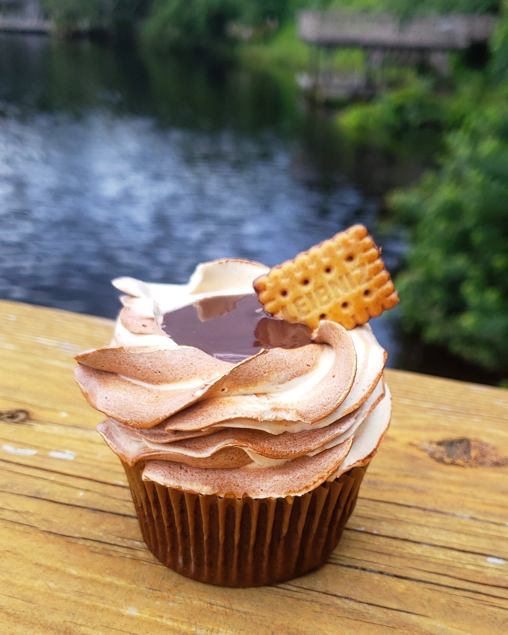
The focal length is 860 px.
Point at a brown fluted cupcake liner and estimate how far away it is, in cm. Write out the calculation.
Location: (243, 530)
Opposite edges: (142, 530), (342, 528)
Apparent size = √((342 − 142)² + (530 − 528)²) = 200 px
Physical size ≈ 5.6 cm
Distance = focal length × physical size ÷ apparent size = 860 × 5.6 ÷ 200 = 24.1 cm
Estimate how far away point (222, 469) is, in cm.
22.2
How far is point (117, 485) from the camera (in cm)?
27.2
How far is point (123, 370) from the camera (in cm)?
23.0
